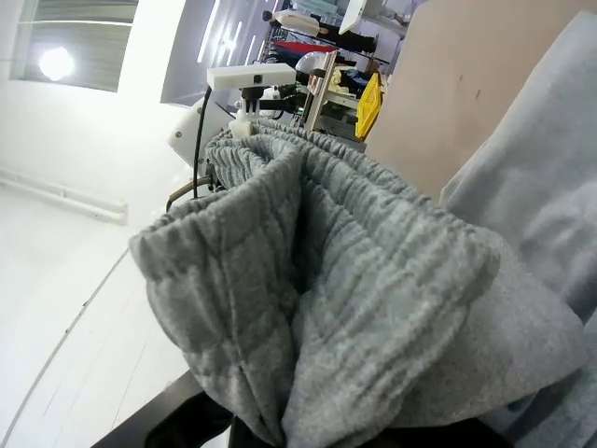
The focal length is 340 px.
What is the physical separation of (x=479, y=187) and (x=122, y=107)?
4.64m

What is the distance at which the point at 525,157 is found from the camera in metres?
0.22

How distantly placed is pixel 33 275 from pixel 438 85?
4.58 m

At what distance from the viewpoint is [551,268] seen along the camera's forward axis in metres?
0.18

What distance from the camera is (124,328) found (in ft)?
10.79

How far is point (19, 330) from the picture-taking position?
2.65 m

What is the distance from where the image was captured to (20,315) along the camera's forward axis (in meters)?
2.79

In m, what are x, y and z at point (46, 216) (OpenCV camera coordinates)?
(-3.813, -0.273, 4.077)

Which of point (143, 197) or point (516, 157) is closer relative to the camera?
point (516, 157)

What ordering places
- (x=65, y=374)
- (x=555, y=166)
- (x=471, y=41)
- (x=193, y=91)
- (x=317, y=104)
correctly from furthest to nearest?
(x=193, y=91) > (x=65, y=374) > (x=317, y=104) > (x=471, y=41) > (x=555, y=166)

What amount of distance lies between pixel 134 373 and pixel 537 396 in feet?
11.65

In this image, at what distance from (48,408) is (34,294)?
4.901 feet

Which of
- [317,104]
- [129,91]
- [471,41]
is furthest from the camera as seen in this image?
[129,91]

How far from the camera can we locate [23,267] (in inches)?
128.83

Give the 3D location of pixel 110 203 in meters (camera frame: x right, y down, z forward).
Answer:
(-2.754, -0.442, 4.396)

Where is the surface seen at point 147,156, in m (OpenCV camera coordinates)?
(-2.010, -1.035, 4.106)

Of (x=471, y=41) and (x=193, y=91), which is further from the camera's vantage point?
(x=193, y=91)

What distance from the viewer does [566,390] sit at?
13.7 cm

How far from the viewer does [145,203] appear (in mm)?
4411

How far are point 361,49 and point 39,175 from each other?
519.5 centimetres

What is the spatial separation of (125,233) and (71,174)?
1.28 m

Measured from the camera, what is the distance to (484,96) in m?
0.31

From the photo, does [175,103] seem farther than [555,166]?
Yes
